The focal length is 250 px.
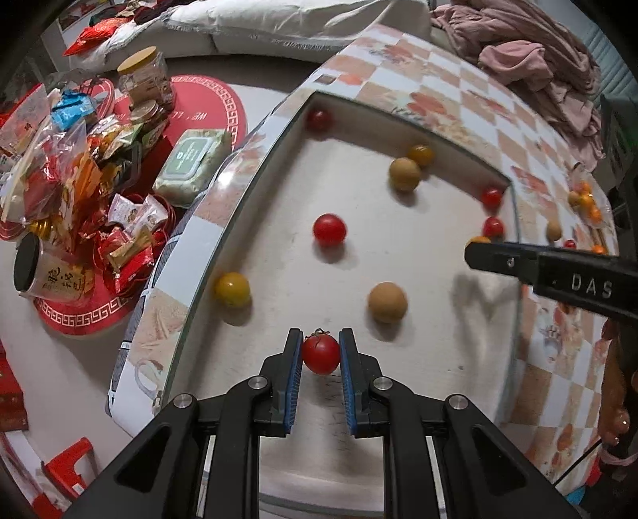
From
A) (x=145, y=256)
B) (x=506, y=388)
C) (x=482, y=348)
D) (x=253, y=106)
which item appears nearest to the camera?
(x=506, y=388)

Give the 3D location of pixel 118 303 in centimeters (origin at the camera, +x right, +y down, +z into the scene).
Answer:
(-35.4, 5.3, 31.8)

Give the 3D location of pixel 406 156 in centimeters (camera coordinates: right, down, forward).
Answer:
(8.0, -10.9, 20.3)

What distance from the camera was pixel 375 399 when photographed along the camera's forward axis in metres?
0.073

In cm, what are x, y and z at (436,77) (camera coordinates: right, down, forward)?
(18.5, -31.4, 27.1)

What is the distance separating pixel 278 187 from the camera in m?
0.178

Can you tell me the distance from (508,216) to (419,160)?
10.0cm

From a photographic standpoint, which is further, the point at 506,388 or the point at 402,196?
the point at 402,196

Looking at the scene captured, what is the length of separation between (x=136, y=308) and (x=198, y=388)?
0.083 meters

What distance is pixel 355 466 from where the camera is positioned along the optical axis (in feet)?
0.417

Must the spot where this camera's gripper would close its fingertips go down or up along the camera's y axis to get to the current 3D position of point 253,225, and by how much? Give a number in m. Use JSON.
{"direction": "up", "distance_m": 0.068}

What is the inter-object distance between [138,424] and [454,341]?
25.1 centimetres

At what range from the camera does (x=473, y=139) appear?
0.233 metres

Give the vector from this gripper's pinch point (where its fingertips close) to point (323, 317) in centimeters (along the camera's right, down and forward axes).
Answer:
(0.1, -0.7, 2.3)

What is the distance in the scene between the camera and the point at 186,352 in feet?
0.392

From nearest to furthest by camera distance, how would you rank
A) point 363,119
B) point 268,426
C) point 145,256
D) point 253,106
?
point 268,426, point 363,119, point 145,256, point 253,106

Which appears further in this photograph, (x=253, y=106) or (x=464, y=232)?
(x=253, y=106)

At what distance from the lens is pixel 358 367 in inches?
3.39

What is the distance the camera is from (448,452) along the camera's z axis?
0.050m

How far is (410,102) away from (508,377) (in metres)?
0.306

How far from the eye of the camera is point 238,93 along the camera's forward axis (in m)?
0.929

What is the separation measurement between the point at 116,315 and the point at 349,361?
436 mm

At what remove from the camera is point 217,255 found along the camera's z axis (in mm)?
128

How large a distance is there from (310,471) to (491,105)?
21.36 inches

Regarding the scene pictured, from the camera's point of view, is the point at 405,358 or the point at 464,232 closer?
the point at 405,358

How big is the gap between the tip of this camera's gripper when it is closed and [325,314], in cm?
2.5

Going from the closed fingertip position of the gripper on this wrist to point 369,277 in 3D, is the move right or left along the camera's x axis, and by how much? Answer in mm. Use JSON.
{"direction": "right", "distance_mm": 33}
